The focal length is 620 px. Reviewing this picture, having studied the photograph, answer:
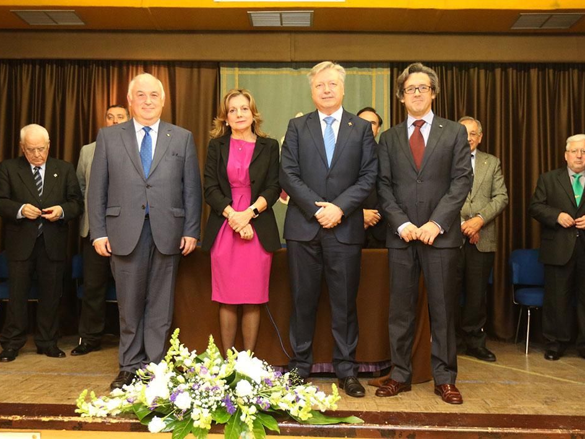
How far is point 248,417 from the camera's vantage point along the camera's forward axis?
143 cm

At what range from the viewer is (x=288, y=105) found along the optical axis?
20.5 feet

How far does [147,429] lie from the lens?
148 centimetres

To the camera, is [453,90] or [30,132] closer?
[30,132]

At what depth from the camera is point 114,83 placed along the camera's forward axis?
6.30 m

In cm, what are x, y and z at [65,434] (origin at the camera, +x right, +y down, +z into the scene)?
(-54, 51, 147)

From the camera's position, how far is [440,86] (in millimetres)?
6235

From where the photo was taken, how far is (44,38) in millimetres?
6116

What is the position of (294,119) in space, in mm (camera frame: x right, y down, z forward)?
(11, -598, 3713)

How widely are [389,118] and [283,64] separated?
1.19m

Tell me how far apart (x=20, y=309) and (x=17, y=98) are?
2.54 metres

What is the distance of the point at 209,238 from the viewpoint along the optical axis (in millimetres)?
3750

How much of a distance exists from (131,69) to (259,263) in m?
3.44

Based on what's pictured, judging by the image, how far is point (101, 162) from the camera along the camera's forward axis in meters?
3.61

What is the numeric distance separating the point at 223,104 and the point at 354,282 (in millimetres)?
1355

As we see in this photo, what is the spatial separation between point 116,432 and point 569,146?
466 cm

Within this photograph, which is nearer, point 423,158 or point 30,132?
point 423,158

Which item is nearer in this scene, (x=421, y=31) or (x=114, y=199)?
(x=114, y=199)

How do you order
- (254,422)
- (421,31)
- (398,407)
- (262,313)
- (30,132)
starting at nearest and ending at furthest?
(254,422), (398,407), (262,313), (30,132), (421,31)

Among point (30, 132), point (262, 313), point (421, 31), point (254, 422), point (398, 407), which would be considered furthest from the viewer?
point (421, 31)

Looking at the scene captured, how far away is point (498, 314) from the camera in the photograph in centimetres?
601

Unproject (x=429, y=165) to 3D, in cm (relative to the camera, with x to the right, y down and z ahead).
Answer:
(76, -30, 347)

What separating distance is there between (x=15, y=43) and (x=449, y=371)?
5130mm
